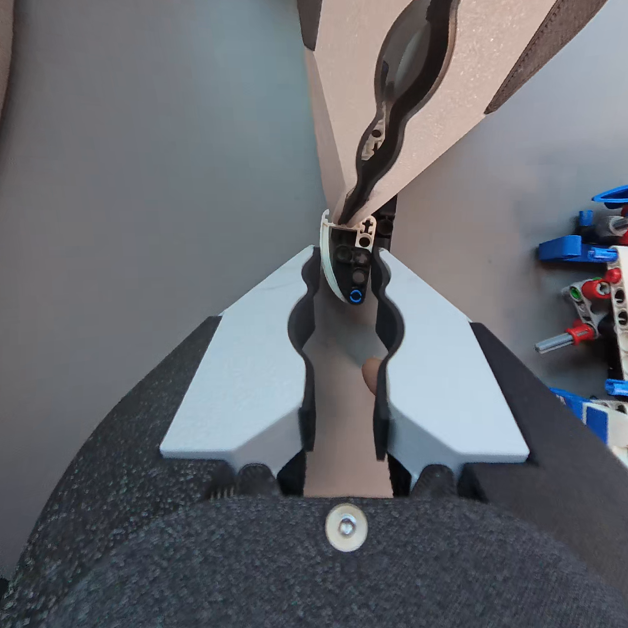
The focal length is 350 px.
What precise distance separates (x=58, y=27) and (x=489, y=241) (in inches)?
9.15

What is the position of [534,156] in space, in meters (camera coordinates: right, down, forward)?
(0.104, -0.075, 0.147)

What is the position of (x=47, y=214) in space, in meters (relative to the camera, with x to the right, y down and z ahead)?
(-0.124, -0.049, 0.175)

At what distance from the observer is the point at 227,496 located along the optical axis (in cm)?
6.8

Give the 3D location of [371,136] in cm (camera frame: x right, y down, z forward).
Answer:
(2.6, -7.9, 14.4)

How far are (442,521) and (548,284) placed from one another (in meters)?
0.139

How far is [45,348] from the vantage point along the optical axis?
0.582 ft

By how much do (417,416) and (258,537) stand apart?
0.113ft

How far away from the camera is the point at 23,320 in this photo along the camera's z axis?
7.01 inches

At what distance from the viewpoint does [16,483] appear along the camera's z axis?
18.0cm

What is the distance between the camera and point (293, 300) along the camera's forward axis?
0.102m

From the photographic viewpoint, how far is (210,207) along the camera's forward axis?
0.166m

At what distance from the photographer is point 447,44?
88mm

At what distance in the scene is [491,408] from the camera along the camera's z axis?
0.070 metres

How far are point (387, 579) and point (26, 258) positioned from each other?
7.96 inches

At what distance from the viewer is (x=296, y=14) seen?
158mm

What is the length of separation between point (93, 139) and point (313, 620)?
0.203 metres

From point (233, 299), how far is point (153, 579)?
124 millimetres
